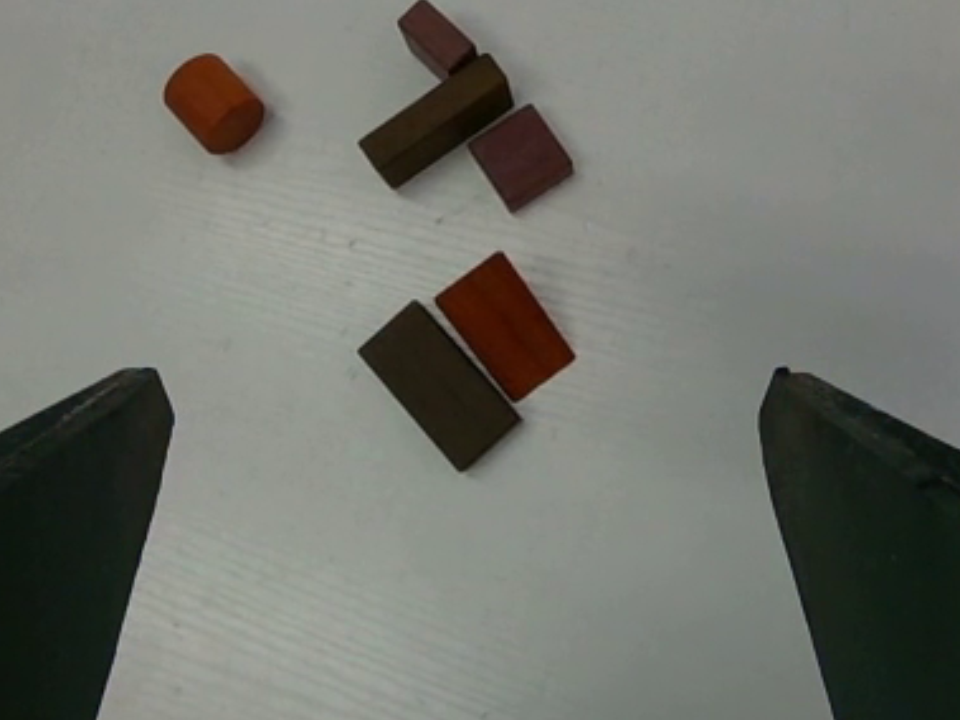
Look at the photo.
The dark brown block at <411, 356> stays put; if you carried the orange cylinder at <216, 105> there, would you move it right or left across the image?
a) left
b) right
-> b)
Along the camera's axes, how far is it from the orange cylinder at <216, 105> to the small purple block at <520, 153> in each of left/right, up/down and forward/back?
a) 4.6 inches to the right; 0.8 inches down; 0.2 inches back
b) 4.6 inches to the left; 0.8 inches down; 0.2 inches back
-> a)
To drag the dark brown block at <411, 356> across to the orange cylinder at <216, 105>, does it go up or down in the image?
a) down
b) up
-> b)
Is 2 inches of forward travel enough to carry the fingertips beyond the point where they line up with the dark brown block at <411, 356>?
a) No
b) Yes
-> a)
